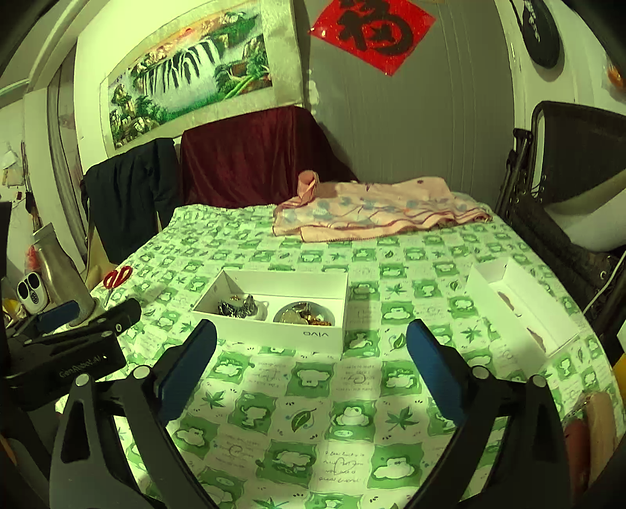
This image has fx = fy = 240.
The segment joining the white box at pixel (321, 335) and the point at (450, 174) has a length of 30.7 inches.
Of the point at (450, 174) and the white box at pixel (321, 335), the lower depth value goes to the white box at pixel (321, 335).
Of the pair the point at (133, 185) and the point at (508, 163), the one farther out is the point at (133, 185).
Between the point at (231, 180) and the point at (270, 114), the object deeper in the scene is the point at (231, 180).
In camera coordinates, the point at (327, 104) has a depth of 27.7 inches.
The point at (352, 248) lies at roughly 17.4 inches from the camera.
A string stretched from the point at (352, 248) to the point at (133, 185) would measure 35.1 inches.
